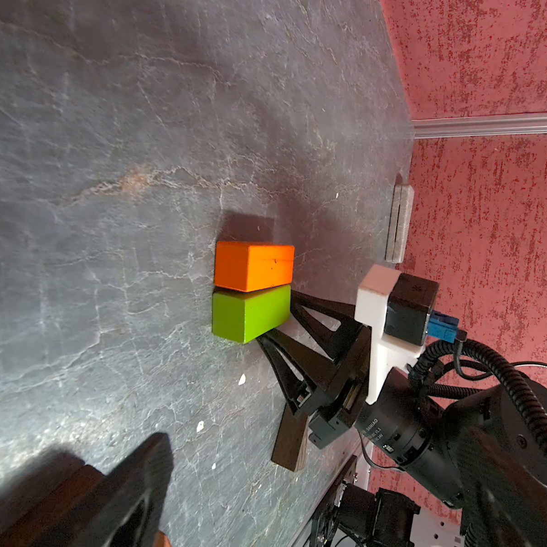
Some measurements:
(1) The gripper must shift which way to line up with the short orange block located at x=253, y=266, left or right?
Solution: Left
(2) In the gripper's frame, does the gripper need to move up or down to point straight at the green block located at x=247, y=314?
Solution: Down
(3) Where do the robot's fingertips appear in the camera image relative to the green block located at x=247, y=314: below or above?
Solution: Below
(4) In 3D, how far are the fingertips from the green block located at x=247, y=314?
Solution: 12.4 cm
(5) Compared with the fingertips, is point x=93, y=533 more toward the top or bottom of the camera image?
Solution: Bottom
